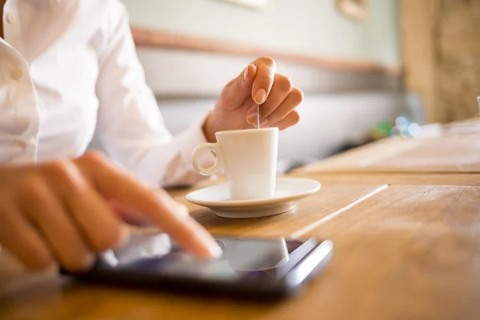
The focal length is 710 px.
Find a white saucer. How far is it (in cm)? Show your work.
Position in the image: (254, 206)
Opposite edges: (187, 200), (318, 189)
Size in pixels = sqrt((318 - 187)^2 + (200 - 189)^2) = 131 px
Physical size ≈ 10.7 cm
Depth = focal length * physical size / size in pixels = 710 * 10.7 / 131 = 58.0 cm
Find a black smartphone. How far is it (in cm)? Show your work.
Position in the image: (212, 276)
Opposite edges: (61, 271), (330, 259)
Size in pixels = sqrt((330 - 61)^2 + (271 - 259)^2) = 269 px
Physical size ≈ 15.9 cm
Depth = focal length * physical size / size in pixels = 710 * 15.9 / 269 = 42.0 cm
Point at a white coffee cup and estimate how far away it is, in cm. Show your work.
Position in the image: (244, 162)
Opposite edges: (200, 145), (276, 173)
Size in pixels = sqrt((276 - 200)^2 + (173 - 145)^2) = 81 px
Physical size ≈ 6.8 cm
Depth = focal length * physical size / size in pixels = 710 * 6.8 / 81 = 59.6 cm
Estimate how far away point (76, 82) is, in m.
0.823
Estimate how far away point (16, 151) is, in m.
0.730
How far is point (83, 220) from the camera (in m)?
0.411
